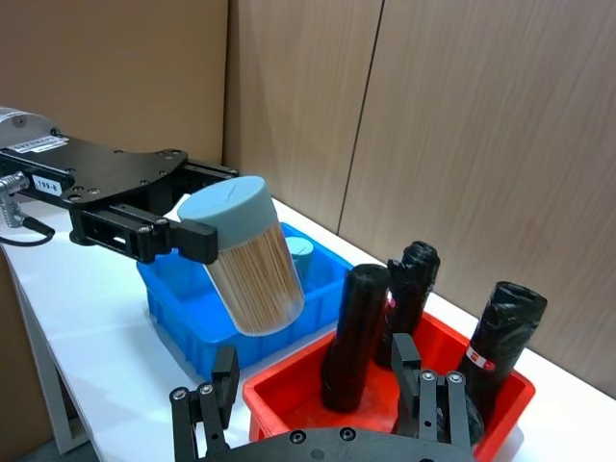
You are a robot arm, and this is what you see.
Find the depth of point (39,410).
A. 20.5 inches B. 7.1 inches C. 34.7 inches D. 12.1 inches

C.

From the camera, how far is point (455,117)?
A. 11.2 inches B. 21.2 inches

B.

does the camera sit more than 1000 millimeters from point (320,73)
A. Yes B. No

B.

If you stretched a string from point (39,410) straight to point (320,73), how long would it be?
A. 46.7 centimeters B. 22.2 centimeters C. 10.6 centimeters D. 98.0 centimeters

D.

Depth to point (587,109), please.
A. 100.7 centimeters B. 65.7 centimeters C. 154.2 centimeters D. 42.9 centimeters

D.

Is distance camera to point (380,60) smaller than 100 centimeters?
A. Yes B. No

A.

